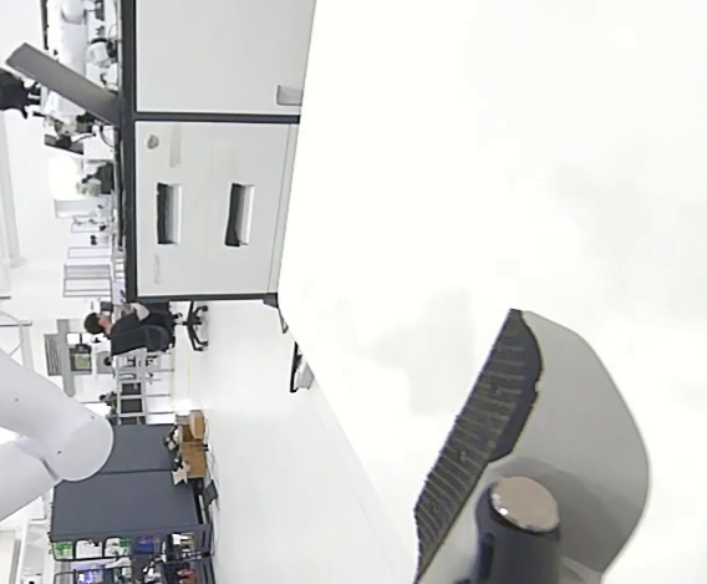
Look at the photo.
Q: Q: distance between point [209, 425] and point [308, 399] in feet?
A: 8.7
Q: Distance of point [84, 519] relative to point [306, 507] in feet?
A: 10.8
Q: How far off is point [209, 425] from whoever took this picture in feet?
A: 17.7
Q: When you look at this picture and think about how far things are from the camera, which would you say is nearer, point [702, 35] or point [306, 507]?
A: point [702, 35]
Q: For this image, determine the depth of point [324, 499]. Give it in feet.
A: 9.2
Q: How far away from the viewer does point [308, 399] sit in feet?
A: 10.1
